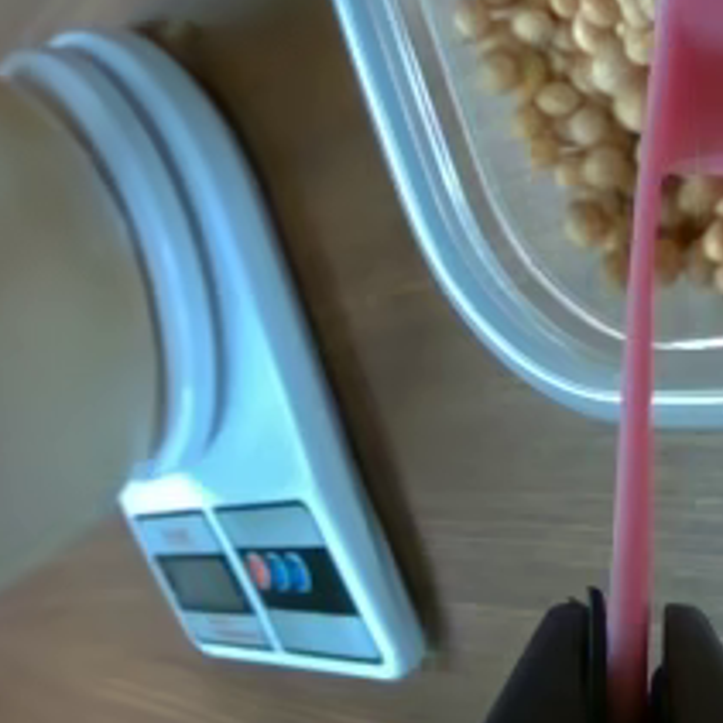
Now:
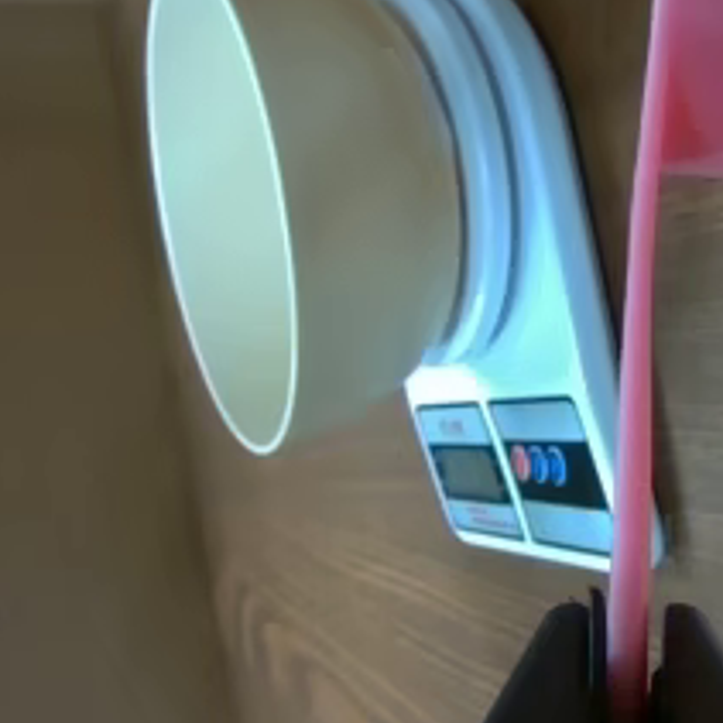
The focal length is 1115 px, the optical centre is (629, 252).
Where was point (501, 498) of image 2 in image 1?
[243, 608]
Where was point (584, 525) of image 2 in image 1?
[336, 633]
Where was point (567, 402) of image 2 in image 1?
[299, 506]
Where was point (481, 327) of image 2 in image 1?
[193, 431]
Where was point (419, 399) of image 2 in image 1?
[137, 509]
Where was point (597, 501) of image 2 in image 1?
[347, 608]
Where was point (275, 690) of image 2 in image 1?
out of view
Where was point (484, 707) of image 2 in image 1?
out of view
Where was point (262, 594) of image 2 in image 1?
out of view
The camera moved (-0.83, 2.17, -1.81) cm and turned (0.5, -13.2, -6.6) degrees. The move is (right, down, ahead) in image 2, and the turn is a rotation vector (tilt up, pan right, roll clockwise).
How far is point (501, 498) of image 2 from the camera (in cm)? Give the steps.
In image 1: (243, 608)
Lens distortion: small
With the camera's turn undone = (243, 608) rotated by (-0.5, 13.2, 6.6) degrees = (477, 569)
Shift in y = 569 − 498 = 71 px
Pixels from centre = 569 − 252 = 317 px
Depth = (focal length × move down − pixels from centre × move ahead) ÷ shift = (1115 × 2.17 − 317 × (-1.81)) ÷ 71 = (2419.55 − (-573.77)) ÷ 71 = 2993.32 ÷ 71 = 42.2 cm
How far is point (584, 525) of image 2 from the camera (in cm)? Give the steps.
In image 1: (336, 633)
Lens distortion: small
With the camera's turn undone = (336, 633) rotated by (-0.5, 13.2, 6.6) degrees = (558, 609)
Shift in y = 609 − 525 = 84 px
Pixels from centre = 609 − 252 = 357 px
Depth = (focal length × move down − pixels from centre × move ahead) ÷ shift = (1115 × 2.17 − 357 × (-1.81)) ÷ 84 = (2419.55 − (-646.17)) ÷ 84 = 3065.72 ÷ 84 = 36.5 cm
